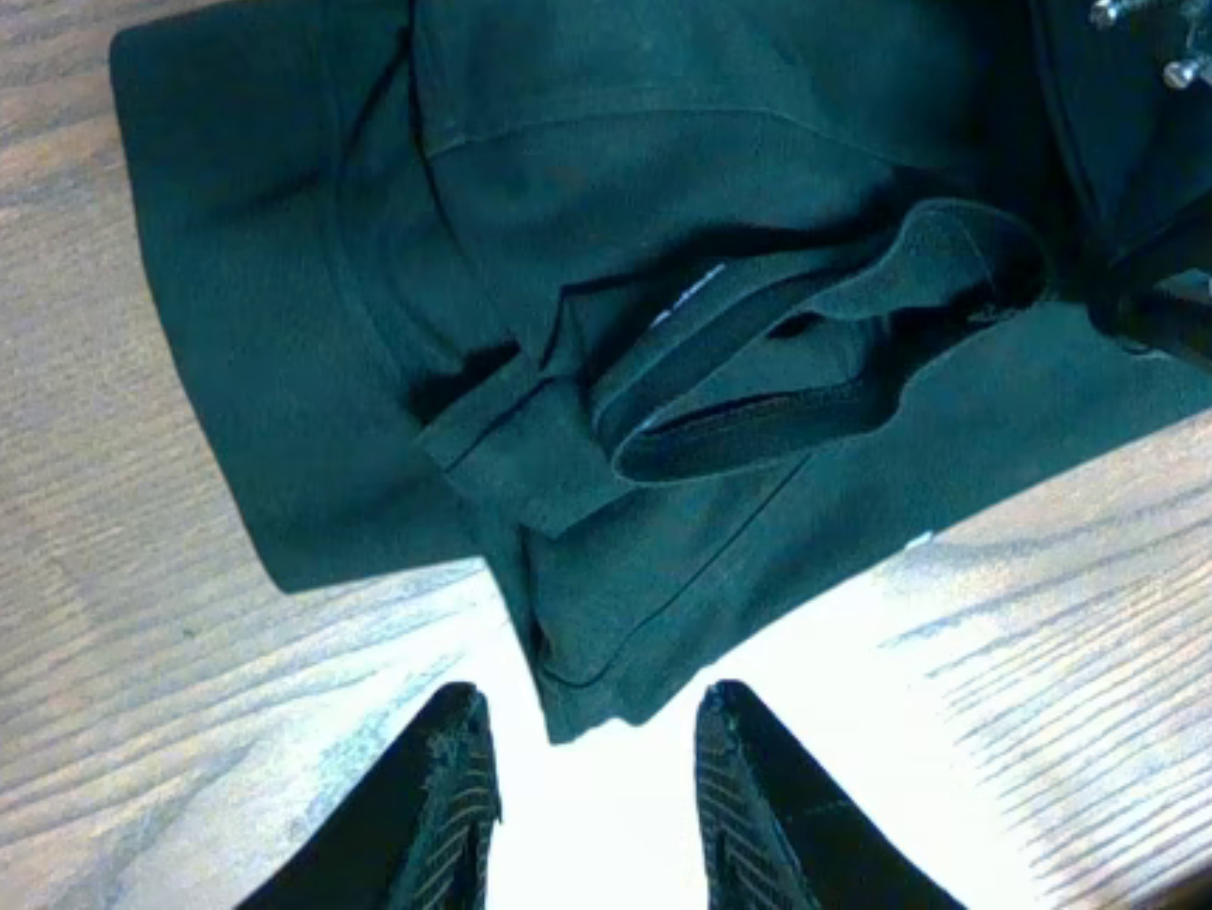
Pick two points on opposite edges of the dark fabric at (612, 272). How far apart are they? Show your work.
Physical size ≈ 28.8 cm
Edges: (216, 450), (1033, 83)
Apparent size = sqrt((1033 - 216)^2 + (450 - 83)^2) = 896 px
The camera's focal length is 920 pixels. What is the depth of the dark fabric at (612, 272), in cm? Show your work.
Distance from the camera = focal length * physical size / apparent size = 920 * 28.8 / 896 = 29.6 cm
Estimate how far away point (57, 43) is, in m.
0.283
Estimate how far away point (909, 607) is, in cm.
30.8
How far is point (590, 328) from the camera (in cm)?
27.5
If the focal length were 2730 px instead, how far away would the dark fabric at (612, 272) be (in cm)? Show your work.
Distance from the camera = focal length * physical size / apparent size = 2730 * 28.8 / 896 = 87.8 cm
